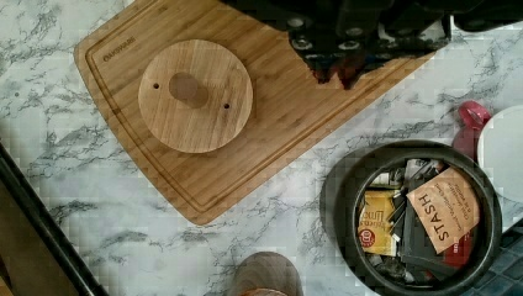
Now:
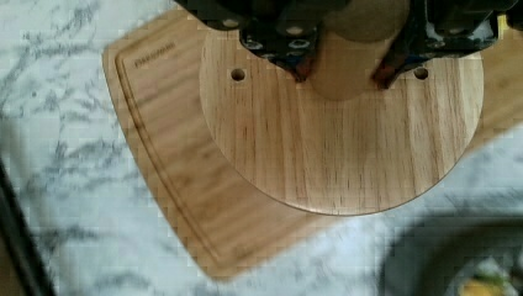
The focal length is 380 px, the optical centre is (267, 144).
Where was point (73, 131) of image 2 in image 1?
[58, 122]
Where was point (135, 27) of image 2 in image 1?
[96, 27]
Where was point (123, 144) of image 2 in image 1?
[105, 127]
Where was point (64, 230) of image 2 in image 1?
[67, 206]
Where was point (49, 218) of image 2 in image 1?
[51, 198]
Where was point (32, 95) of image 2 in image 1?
[15, 95]
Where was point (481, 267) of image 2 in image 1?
[378, 178]
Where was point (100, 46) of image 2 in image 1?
[68, 45]
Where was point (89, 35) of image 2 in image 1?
[56, 36]
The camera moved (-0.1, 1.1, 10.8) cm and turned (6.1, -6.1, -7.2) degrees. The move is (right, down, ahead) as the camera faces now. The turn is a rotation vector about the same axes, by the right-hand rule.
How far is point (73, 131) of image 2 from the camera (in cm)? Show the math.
Same point in image 1: (58, 122)
Lens distortion: small
Without the rotation = (58, 122) rotated by (-6.1, 6.1, 7.2) degrees = (110, 140)
Shift in x = 110 - 73 = 37 px
Pixels from centre = 110 - 267 = -157 px
Depth = (focal length * move right - pixels from centre * move ahead) / shift = (380 * (-0.1) - (-157) * 10.8) / 37 = (-38 - (-1695.6)) / 37 = 1657.6 / 37 = 44.8 cm
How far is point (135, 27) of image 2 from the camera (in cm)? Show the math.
Same point in image 1: (96, 27)
Lens distortion: small
Without the rotation = (96, 27) rotated by (-6.1, 6.1, 7.2) degrees = (159, 57)
Shift in y = 57 - 27 = 30 px
Pixels from centre = 57 - 144 = -87 px
Depth = (focal length * move down - pixels from centre * move ahead) / shift = (380 * 1.1 - (-87) * 10.8) / 30 = (418 - (-939.6)) / 30 = 1357.6 / 30 = 45.3 cm
